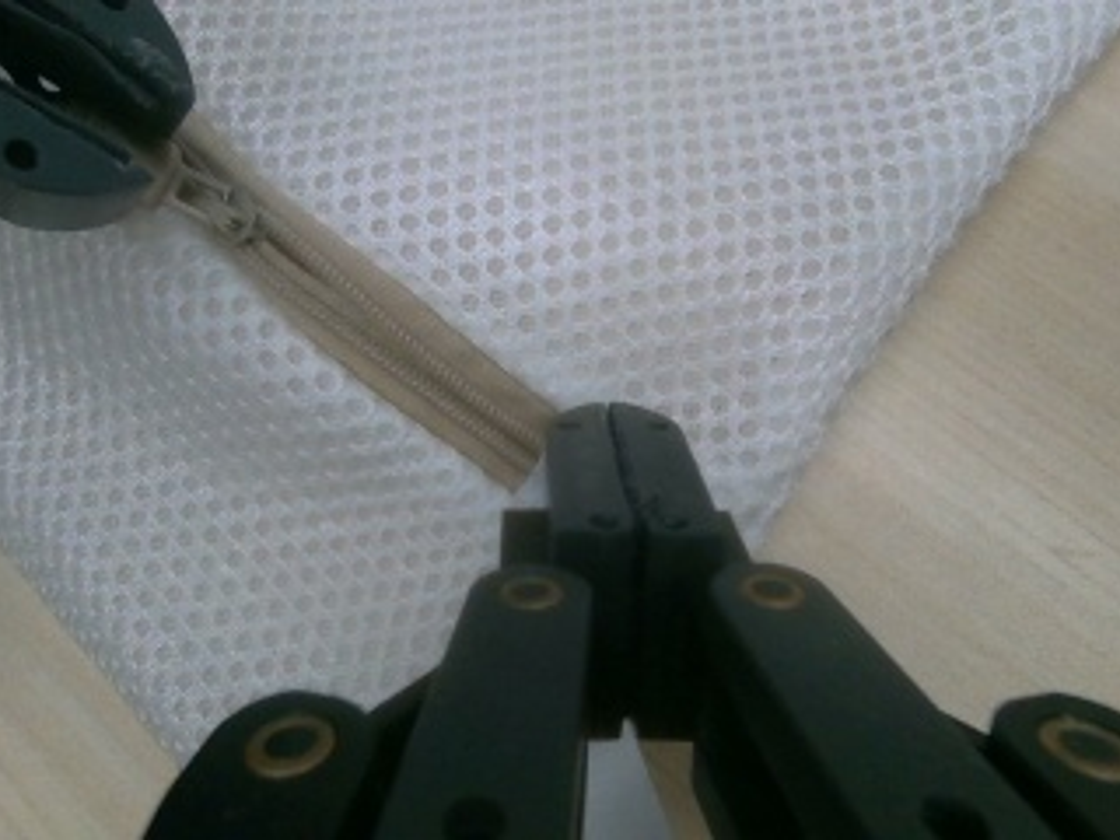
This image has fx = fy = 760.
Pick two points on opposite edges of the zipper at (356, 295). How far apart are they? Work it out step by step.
Real span ≈ 1.7 cm
Edge pixels: (316, 346), (380, 267)
Apparent span = √((380 - 316)² + (346 - 267)²) = 102 px
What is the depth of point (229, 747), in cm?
5.2
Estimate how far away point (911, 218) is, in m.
0.11
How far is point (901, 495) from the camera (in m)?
0.11
